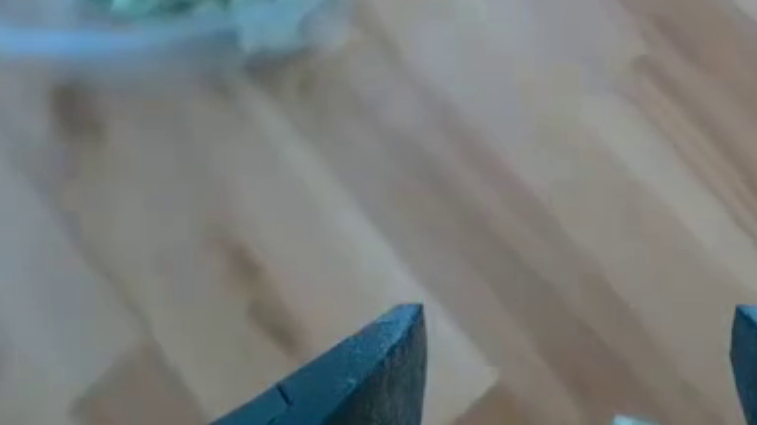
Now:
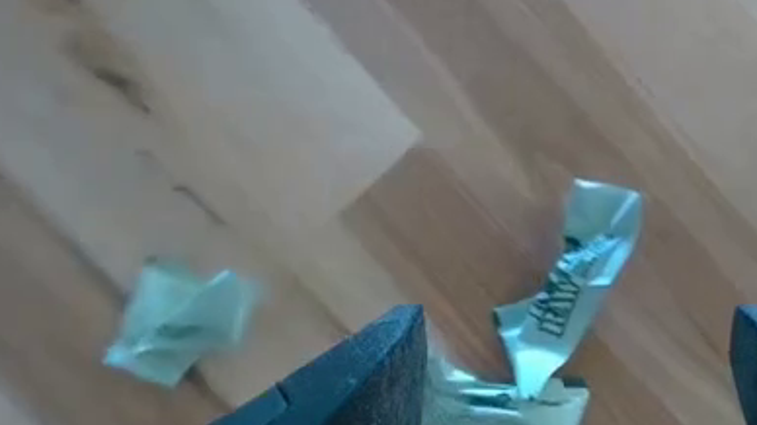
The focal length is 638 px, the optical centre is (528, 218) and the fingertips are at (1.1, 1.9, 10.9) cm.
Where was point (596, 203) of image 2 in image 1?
out of view
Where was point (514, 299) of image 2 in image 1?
out of view
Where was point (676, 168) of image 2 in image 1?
[693, 408]
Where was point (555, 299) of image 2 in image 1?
out of view
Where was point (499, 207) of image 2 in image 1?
out of view
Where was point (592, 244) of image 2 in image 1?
out of view
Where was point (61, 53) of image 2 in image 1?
[246, 316]
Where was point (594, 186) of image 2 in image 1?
[629, 422]
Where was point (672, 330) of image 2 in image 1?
out of view
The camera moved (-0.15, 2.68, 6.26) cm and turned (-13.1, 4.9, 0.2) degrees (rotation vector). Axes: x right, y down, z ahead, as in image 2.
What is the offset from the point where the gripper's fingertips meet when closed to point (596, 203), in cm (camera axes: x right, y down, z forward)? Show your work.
Match in image 1: out of view, so can't triangulate
Depth ≈ 16.2 cm
Right of the camera = (x - centre x) × depth / focal length = (596 - 528) × 16.2 / 638 = 1.7 cm
Down from the camera = (y - centre y) × depth / focal length = (203 - 218) × 16.2 / 638 = -0.4 cm
Offset = (right, down, depth) - fingertips = (1.7, -0.4, 16.2) - (1.1, 1.9, 10.9) = (0.6, -2.3, 5.3) cm
Between the fingers? no
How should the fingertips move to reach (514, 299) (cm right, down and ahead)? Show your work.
Match in image 1: out of view, so can't triangulate
Depth ≈ 17.1 cm
Right of the camera = (x - centre x) × depth / focal length = (514 - 528) × 17.1 / 638 = -0.4 cm
Down from the camera = (y - centre y) × depth / focal length = (299 - 218) × 17.1 / 638 = 2.2 cm
Offset = (right, down, depth) - fingertips = (-0.4, 2.2, 17.1) - (1.1, 1.9, 10.9) = (-1.5, 0.3, 6.2) cm
Between the fingers? no
